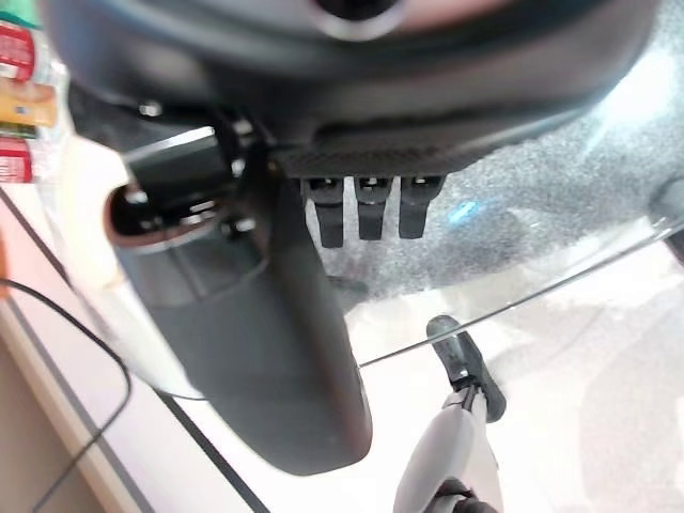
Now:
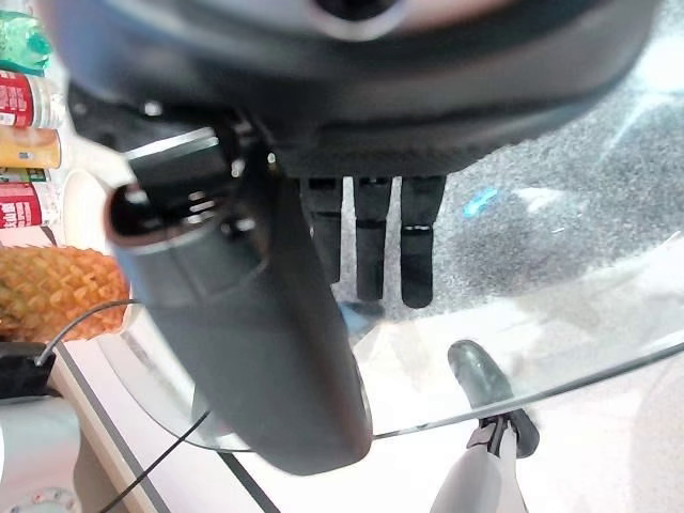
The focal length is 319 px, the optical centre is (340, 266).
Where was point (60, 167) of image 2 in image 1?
[55, 126]
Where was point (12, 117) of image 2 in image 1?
[14, 69]
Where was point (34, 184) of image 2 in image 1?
[27, 140]
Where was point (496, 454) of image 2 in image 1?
[469, 410]
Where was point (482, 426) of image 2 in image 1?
[456, 391]
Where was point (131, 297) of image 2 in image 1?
hidden
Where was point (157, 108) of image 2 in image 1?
on the gripper
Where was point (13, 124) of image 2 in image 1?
[14, 77]
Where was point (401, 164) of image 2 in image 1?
on the gripper
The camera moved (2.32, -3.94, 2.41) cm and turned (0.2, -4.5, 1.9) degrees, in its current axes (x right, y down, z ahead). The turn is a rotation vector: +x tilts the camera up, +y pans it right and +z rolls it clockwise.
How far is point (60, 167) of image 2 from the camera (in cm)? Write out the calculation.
Match in image 1: (55, 126)
Lens distortion: small
Corrected for the turn = (55, 126) rotated by (-0.2, 4.5, -1.9) degrees = (93, 145)
Shift in x = 93 − 60 = 33 px
Pixels from centre = 93 − 340 = -247 px
Depth = (focal length × move right − pixels from centre × move ahead) ÷ shift = (319 × 2.32 − (-247) × 2.41) ÷ 33 = (740.08 − (-595.27)) ÷ 33 = 1335.35 ÷ 33 = 40.5 cm
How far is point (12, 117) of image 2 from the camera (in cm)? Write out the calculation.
Match in image 1: (14, 69)
Lens distortion: too large to triangulate
Depth ≈ 34.2 cm
